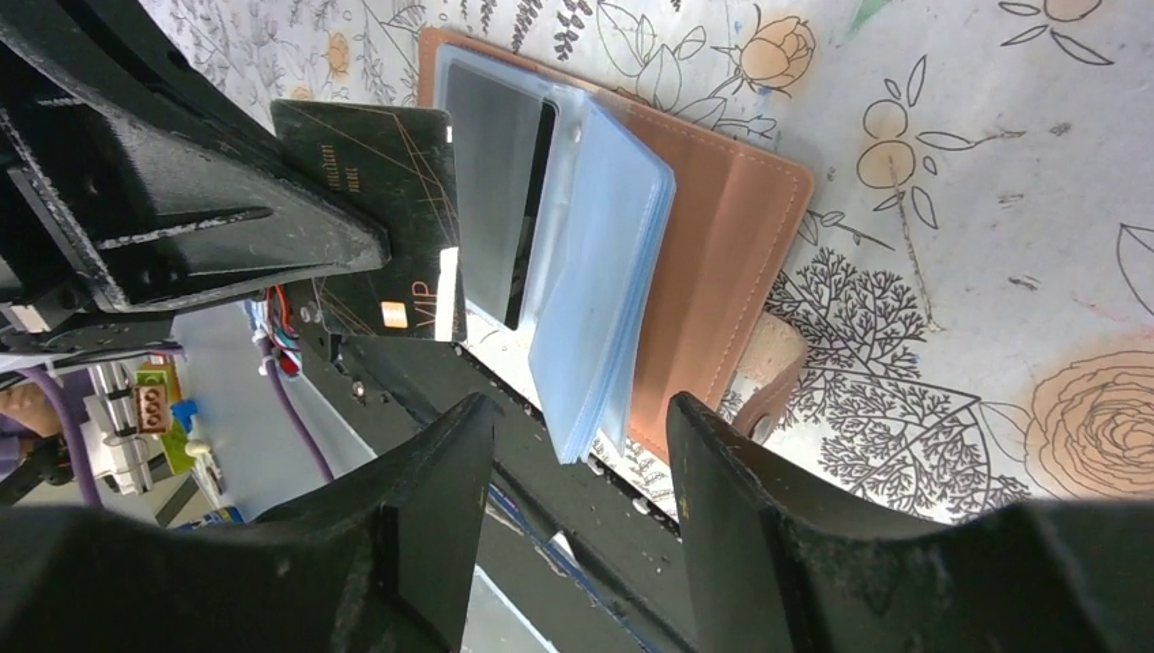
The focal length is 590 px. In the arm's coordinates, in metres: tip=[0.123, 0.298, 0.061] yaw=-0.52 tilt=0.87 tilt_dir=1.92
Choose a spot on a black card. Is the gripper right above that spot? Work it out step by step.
Black card: at (374, 150)
Where the gripper would land: (629, 379)
Gap right in the image ≈ -0.080 m
Gap up in the image ≈ 0.060 m
Image right, in the arm's axes = (cos(yaw), sin(yaw)) = (cos(-0.52), sin(-0.52)) = (0.868, -0.497)
Image up, in the arm's axes = (-sin(yaw), cos(yaw)) = (0.497, 0.868)
Move = gap right × image right + gap up × image up = -0.080 × (0.868, -0.497) + 0.060 × (0.497, 0.868) = (-0.040, 0.092) m
New position = tip + move = (0.123, 0.298) + (-0.040, 0.092) = (0.083, 0.390) m
Distance to move = √((-0.040)² + 0.092²) = 0.100 m
Lined up (within 0.02 m)? 0.100 ≥ 0.02, so no
